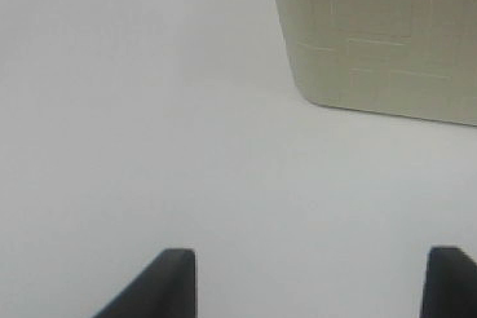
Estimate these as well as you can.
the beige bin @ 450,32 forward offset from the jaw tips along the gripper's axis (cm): 27
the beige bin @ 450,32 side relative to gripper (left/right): right
